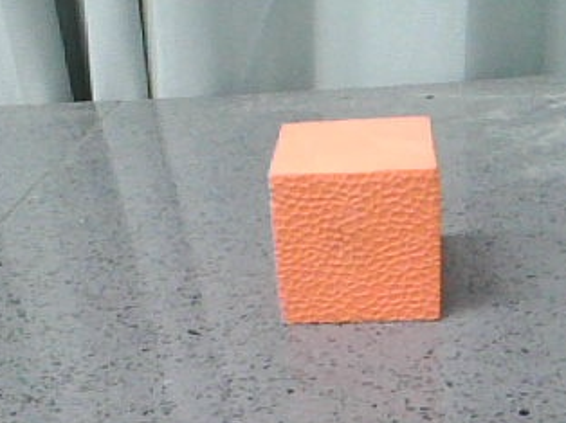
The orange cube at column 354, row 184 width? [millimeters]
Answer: roughly 58 mm
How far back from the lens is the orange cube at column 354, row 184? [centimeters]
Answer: roughly 30.2 cm
